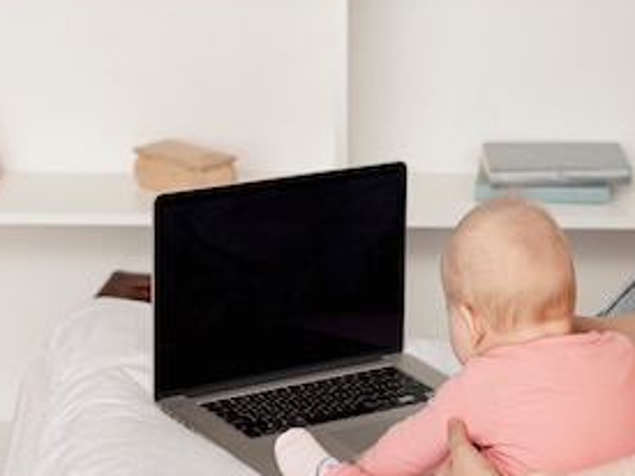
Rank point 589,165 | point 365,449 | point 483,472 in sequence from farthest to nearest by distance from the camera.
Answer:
1. point 589,165
2. point 365,449
3. point 483,472

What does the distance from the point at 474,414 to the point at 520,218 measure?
0.59 ft

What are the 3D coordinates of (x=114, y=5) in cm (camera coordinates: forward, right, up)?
(325, -33, 38)

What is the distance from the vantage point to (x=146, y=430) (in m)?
2.08

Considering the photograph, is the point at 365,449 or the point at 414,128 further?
the point at 414,128

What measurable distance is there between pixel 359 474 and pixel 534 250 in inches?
11.5

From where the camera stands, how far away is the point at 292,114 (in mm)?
3281

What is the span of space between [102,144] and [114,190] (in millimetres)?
119

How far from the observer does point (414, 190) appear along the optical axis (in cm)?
321

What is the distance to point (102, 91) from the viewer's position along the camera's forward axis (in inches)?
129

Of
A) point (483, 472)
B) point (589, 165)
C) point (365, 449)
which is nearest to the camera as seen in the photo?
point (483, 472)

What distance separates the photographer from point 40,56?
3.28 meters

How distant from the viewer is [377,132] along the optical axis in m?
3.28

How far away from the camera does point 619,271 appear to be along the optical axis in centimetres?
335

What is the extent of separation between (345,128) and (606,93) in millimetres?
495

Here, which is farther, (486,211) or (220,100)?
(220,100)

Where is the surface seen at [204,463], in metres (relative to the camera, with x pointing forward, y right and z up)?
(1.99, -0.11, -0.22)

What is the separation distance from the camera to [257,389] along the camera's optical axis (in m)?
2.24

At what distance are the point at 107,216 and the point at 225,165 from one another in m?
0.20

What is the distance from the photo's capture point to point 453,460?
67.5 inches

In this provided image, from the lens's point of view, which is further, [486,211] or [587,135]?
[587,135]

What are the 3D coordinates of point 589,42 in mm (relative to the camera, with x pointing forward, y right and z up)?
(3233, 442, 317)

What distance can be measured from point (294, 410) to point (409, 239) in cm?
120
